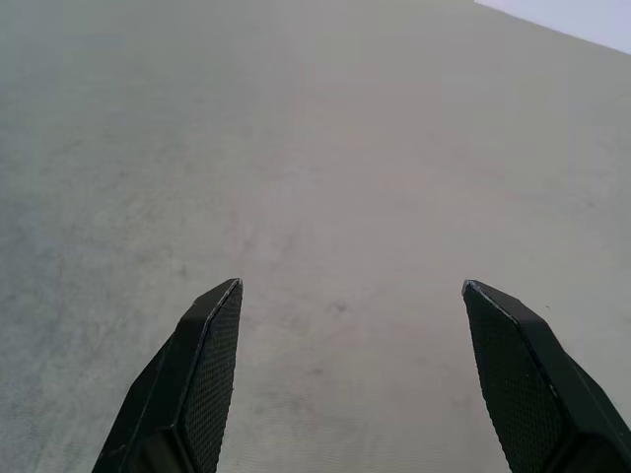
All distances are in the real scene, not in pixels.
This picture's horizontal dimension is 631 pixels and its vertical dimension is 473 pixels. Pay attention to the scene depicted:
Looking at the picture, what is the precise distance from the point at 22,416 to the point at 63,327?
4.1 centimetres

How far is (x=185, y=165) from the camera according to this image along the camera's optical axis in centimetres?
27.3

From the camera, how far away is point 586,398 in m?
0.06

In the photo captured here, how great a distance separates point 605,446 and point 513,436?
20 millimetres

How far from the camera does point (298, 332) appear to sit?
19.3 centimetres

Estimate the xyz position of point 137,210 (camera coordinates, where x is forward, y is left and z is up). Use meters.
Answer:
(0.240, 0.107, 0.016)

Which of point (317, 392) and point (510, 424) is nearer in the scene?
point (510, 424)

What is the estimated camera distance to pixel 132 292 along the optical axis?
0.667 feet

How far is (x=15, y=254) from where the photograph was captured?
0.690 ft

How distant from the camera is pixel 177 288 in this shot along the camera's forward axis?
0.682 ft

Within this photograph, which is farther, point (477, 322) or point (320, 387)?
point (320, 387)

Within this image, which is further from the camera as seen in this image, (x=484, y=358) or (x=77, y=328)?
(x=77, y=328)

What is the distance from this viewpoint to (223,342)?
87 mm

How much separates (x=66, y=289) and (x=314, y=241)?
136mm

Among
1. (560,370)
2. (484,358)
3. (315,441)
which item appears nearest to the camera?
(560,370)

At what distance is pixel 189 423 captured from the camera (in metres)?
0.07

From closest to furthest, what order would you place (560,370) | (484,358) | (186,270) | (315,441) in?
(560,370) < (484,358) < (315,441) < (186,270)

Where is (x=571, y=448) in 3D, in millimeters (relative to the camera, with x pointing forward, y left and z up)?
(62, -42, -34)

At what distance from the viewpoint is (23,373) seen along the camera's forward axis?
17.2 cm

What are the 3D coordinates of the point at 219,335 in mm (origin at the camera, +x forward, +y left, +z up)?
(84, 19, -21)

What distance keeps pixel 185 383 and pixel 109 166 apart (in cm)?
24.1
